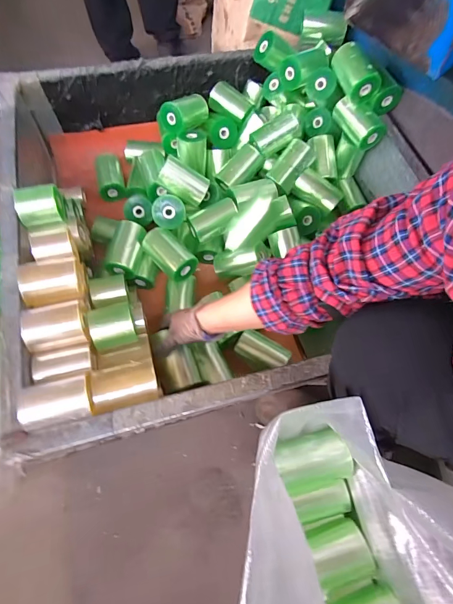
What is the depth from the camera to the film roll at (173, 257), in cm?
71.8
